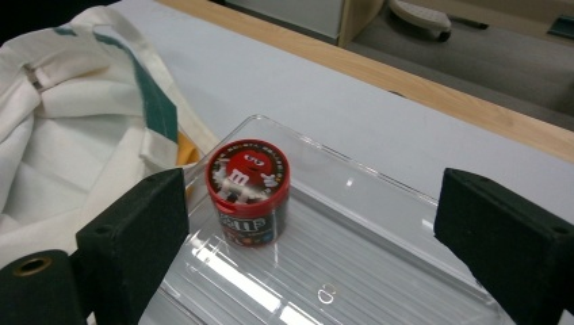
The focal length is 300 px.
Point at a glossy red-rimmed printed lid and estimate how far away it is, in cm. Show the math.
Pixel: (248, 165)
Opposite edges: (206, 178), (289, 178)
Apparent size = 289 - 206 = 83 px
True size ≈ 6.1 cm
Distance = focal length * true size / apparent size = 300 * 6.1 / 83 = 22.0 cm
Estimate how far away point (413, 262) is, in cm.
26.0
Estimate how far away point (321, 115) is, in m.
0.377
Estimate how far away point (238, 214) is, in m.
0.213
